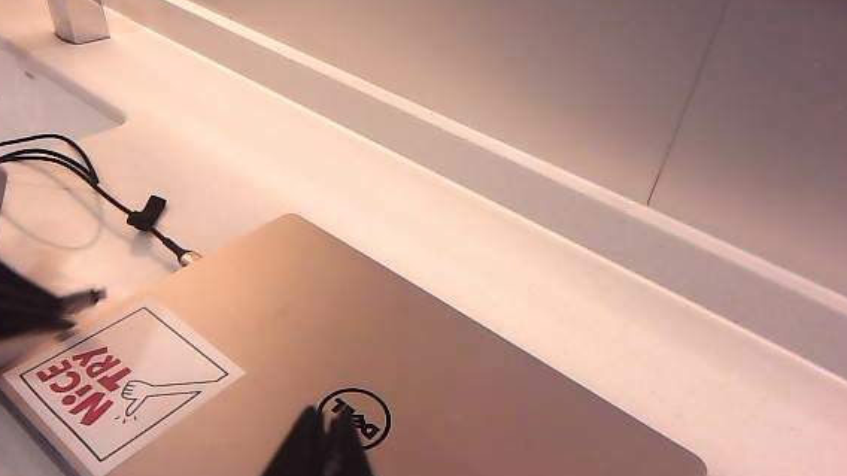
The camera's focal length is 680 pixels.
Would the gripper still be short of the red-white sticker at 114,385 after advancing 8 centimeters in the direction it points?
A) Yes B) No
A) Yes
How far does the red-white sticker at 114,385 sit to either side of the jaws?
A) 14.4 centimeters left B) 14.4 centimeters right
A) 14.4 centimeters left
